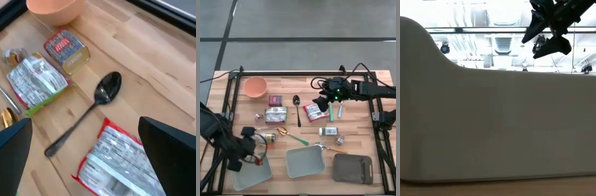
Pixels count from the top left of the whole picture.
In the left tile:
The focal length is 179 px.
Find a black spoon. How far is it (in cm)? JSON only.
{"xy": [86, 111], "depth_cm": 34.0}
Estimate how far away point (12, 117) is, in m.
0.363
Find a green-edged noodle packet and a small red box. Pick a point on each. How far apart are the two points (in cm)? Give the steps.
Green-edged noodle packet: pixel (35, 82), depth ≈ 36.7 cm
Small red box: pixel (65, 50), depth ≈ 36.4 cm
Difference across the image ≈ 8.8 cm
Depth difference = 36.7 − 36.4 = 0.3 cm
Total distance = √(difference across the image² + depth difference²) = √(8.8² + 0.3²) = 8.8 cm
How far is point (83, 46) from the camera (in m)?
0.353
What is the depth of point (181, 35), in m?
0.346
